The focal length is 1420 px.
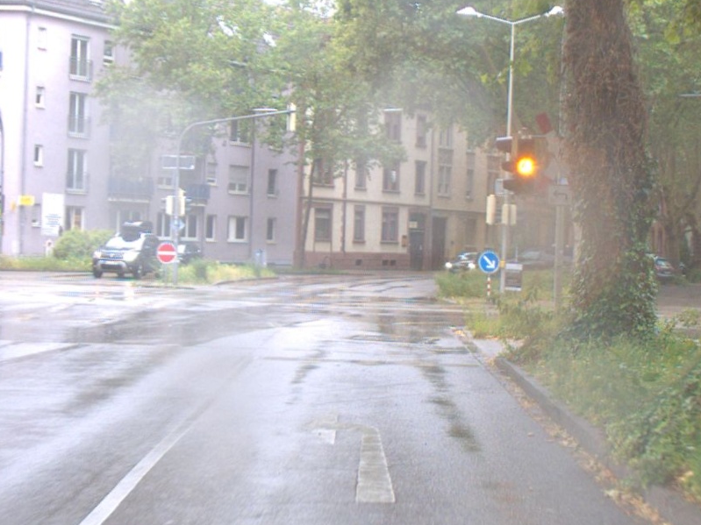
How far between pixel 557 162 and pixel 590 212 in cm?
421

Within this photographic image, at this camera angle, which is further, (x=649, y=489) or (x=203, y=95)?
(x=203, y=95)

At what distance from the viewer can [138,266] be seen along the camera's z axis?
147ft

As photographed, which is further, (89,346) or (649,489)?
(89,346)

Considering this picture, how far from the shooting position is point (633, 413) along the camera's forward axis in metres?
10.3

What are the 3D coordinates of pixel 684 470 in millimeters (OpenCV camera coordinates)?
(2049, 1219, 8793)

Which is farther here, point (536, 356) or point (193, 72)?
point (193, 72)

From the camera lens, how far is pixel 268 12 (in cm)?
7279

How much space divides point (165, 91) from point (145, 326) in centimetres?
3414

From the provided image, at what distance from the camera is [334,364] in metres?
18.3

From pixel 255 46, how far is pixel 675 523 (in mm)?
64038

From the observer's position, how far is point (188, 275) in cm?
5063

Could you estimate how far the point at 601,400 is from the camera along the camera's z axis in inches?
498

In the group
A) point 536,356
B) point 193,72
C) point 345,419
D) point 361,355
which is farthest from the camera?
point 193,72

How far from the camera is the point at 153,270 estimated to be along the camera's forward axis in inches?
1773

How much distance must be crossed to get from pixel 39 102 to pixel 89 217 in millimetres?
6422

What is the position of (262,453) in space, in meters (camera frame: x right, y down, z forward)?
(-0.66, 1.36, 10.53)

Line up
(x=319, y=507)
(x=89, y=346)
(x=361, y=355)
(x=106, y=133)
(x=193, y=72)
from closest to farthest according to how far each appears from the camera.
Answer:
1. (x=319, y=507)
2. (x=361, y=355)
3. (x=89, y=346)
4. (x=193, y=72)
5. (x=106, y=133)

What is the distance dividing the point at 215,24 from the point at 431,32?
23701mm

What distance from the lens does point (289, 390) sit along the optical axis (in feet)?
50.6

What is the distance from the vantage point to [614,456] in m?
10.2

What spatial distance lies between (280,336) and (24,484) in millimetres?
13466

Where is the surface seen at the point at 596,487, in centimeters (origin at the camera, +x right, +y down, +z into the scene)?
(163, 142, 948)
